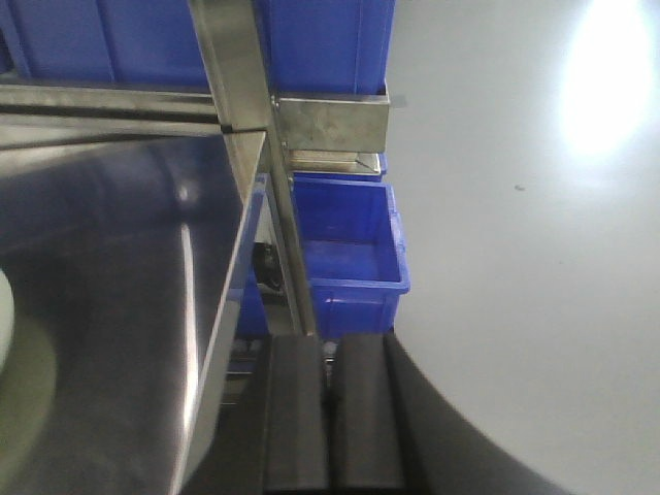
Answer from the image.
Hey, which is nearer the camera, the spot at pixel <126, 23> or the spot at pixel <657, 318>?
=> the spot at pixel <126, 23>
How far away does the spot at pixel <272, 179> sit from the point where this was shot?
=> approx. 61.9 cm
which one is more distant the spot at pixel <358, 340> or the spot at pixel <486, 297>
=> the spot at pixel <486, 297>
Say the depth of the spot at pixel <326, 476>.
=> approx. 7.9 cm
How far back from the lens is the spot at pixel <636, 363>?
=> approx. 129.4 cm
distance from the spot at pixel <636, 363> to the spot at pixel <326, 476>?
=> approx. 147.1 cm
How long would a straight line from the spot at pixel <358, 340> to the spot at pixel <657, 318> be?
=> approx. 158.4 cm
